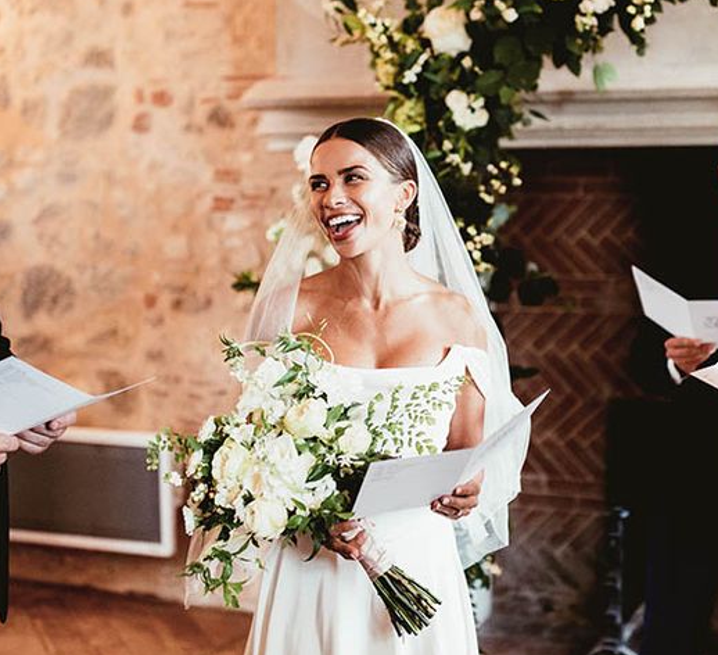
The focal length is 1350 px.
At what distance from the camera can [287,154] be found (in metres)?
5.37

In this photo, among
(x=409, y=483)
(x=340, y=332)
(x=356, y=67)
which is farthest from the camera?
(x=356, y=67)

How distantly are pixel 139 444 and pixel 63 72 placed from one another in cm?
159

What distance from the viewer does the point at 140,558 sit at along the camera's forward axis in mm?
5679

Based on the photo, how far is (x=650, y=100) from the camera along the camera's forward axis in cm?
459

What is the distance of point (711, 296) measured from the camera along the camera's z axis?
3.72m

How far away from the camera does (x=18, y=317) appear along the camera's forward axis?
5.80m

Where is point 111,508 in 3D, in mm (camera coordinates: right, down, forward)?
(-1020, 746, 5552)

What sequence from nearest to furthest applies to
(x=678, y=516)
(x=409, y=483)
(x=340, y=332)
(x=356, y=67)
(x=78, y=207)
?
(x=409, y=483) < (x=340, y=332) < (x=678, y=516) < (x=356, y=67) < (x=78, y=207)

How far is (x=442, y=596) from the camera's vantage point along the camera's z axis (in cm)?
278

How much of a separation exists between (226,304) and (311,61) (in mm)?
1147

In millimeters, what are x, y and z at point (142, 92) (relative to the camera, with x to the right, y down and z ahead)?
(-895, -970, 5547)

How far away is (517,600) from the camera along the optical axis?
547 centimetres

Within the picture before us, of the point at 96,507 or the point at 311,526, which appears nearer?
the point at 311,526

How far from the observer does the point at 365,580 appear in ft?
8.89

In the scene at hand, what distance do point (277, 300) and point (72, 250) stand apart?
2.91 m

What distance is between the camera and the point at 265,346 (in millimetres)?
2755

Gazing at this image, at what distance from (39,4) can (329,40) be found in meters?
1.58

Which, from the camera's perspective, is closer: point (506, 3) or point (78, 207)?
point (506, 3)

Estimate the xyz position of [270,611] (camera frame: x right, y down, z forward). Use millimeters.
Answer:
(-178, 572, 2734)

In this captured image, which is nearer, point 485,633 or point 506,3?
point 506,3

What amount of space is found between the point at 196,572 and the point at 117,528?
3024 mm

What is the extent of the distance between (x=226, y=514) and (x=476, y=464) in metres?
0.49
